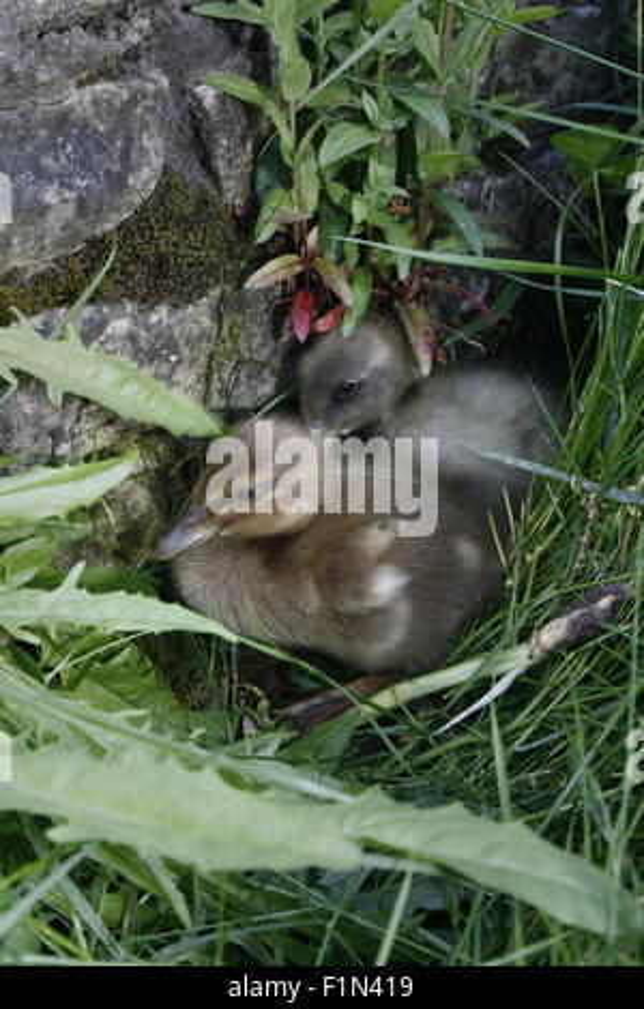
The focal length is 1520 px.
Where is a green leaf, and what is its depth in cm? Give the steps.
Pixel: (254, 99)
Opposite edges: (207, 74), (290, 136)
Size in pixels = sqrt((290 - 207)^2 + (136 - 74)^2) = 104 px
Real size ≈ 3.9 cm
Distance = focal length * real size / size in pixels = 1520 * 3.9 / 104 = 57.0 cm
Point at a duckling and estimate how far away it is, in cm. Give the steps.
Pixel: (329, 565)
Opposite edges: (174, 527), (492, 595)
Size in pixels = sqrt((492 - 174)^2 + (595 - 527)^2) = 325 px
Real size ≈ 12.5 cm
Distance = focal length * real size / size in pixels = 1520 * 12.5 / 325 = 58.5 cm
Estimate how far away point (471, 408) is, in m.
0.64
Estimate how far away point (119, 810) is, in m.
0.40
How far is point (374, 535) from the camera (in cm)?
58.1
